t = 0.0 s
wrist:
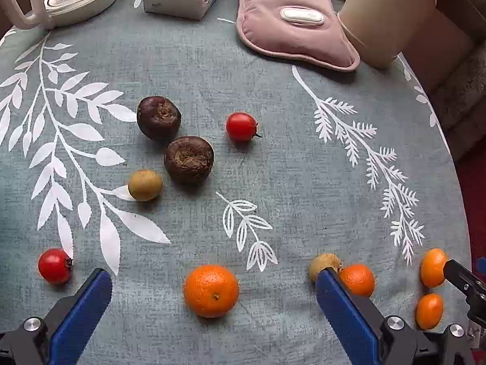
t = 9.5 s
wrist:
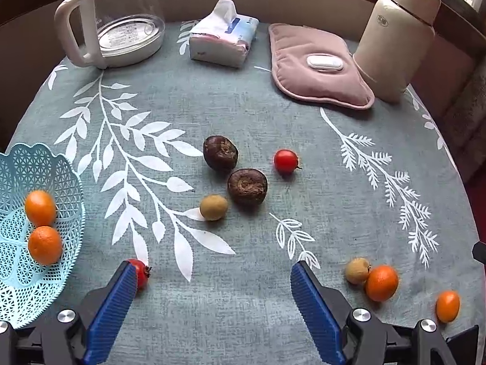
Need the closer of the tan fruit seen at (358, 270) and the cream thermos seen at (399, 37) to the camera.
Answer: tan fruit
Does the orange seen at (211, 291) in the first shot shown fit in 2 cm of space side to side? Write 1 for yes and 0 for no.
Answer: 0
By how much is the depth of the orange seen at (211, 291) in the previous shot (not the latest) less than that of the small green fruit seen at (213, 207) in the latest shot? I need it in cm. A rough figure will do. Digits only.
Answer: 8
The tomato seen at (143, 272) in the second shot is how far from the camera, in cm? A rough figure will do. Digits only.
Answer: 22
